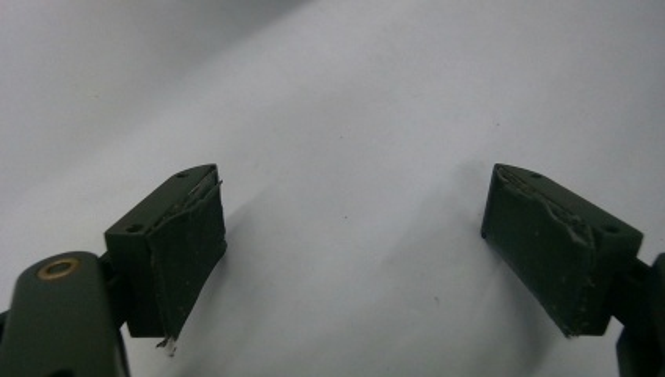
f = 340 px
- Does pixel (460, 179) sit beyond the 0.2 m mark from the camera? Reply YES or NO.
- NO.
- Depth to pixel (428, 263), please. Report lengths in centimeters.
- 9.9 cm.
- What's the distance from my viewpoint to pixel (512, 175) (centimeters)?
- 8.5 cm.
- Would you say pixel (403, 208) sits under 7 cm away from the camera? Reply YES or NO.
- NO.
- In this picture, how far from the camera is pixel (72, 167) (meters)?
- 0.121 m.
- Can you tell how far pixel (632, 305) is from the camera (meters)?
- 0.061 m.
